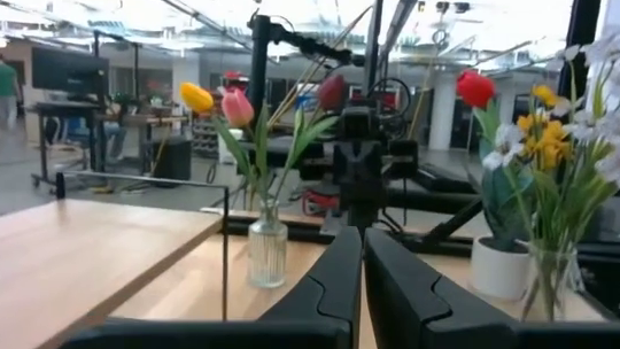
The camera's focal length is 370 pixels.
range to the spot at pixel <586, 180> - 15 in
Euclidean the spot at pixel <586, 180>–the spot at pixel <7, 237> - 22 in
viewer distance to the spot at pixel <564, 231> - 16 in
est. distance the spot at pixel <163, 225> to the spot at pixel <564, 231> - 17 in
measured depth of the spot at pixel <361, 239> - 4 in
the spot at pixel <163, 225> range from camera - 15 in
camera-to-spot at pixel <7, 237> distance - 13 in
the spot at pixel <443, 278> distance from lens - 3 in
